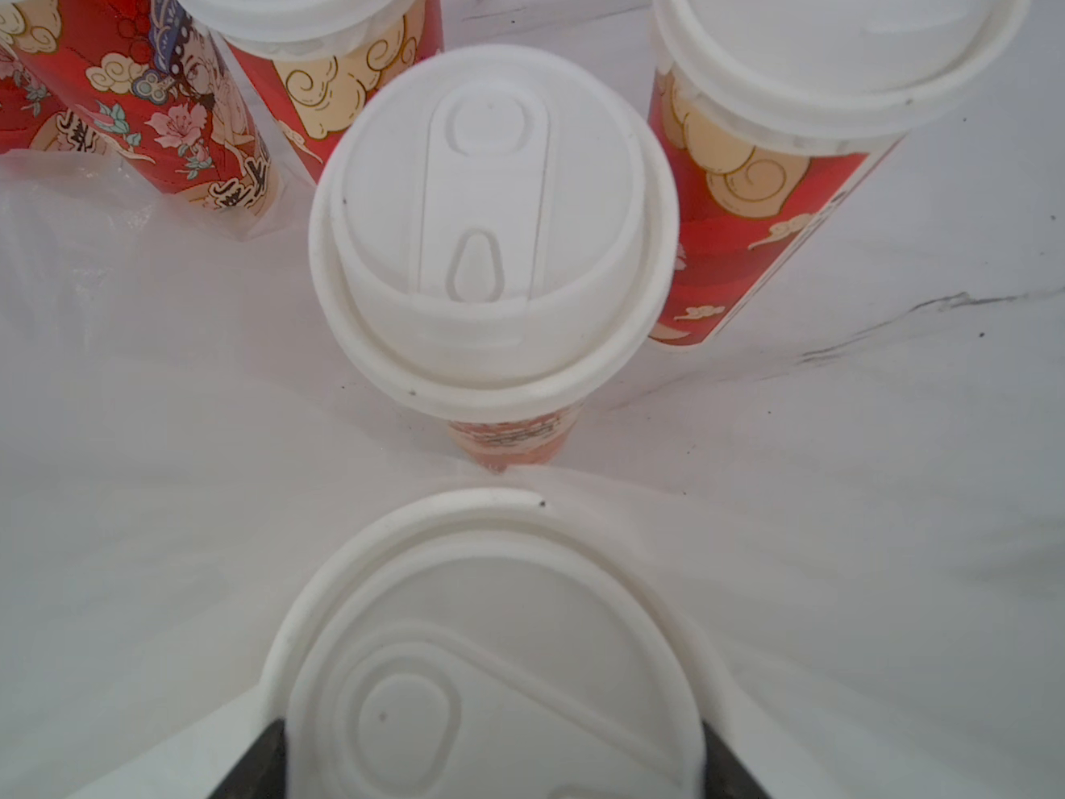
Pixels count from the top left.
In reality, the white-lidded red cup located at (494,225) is 8 centimetres wide.
